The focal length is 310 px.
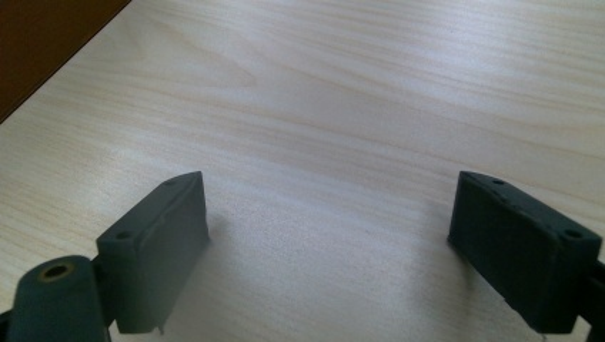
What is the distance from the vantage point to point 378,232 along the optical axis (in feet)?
0.34

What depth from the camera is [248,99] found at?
0.427ft

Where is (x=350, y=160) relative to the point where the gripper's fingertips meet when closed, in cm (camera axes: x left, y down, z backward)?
(-0.9, -1.0, -0.4)

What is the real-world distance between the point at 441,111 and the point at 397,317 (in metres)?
0.08

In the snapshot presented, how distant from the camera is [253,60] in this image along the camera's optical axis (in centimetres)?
14.0

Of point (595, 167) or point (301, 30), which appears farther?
point (301, 30)

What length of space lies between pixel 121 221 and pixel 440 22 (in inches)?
6.33

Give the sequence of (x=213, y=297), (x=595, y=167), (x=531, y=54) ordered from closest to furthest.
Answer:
(x=213, y=297) → (x=595, y=167) → (x=531, y=54)

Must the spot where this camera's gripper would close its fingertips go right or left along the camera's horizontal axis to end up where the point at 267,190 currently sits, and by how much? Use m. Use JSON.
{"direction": "left", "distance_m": 0.021}

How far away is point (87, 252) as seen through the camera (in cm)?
10.0

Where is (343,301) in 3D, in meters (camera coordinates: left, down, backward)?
(-0.012, 0.039, -0.093)

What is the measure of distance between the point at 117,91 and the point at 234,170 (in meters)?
0.07

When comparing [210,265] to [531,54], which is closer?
[210,265]

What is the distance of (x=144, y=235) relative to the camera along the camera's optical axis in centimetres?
6.1

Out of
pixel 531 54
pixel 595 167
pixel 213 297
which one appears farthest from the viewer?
pixel 531 54

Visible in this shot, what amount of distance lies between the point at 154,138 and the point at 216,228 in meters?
0.05

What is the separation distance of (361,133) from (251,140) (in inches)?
1.69

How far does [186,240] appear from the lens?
79 mm

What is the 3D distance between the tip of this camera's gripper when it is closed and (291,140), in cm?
2.4

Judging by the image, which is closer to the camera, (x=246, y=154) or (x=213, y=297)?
(x=213, y=297)

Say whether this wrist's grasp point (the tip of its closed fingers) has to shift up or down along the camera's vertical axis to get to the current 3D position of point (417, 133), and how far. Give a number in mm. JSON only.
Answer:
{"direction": "up", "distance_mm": 21}

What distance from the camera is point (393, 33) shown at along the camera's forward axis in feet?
0.49

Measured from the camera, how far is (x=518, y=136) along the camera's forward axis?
12.1 cm

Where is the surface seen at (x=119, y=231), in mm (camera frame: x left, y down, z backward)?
(36, 12, -61)

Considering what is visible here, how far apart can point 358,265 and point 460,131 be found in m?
0.07

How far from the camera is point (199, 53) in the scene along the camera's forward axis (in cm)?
14.3

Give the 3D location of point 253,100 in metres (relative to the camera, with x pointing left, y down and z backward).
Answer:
(0.020, -0.029, -0.129)
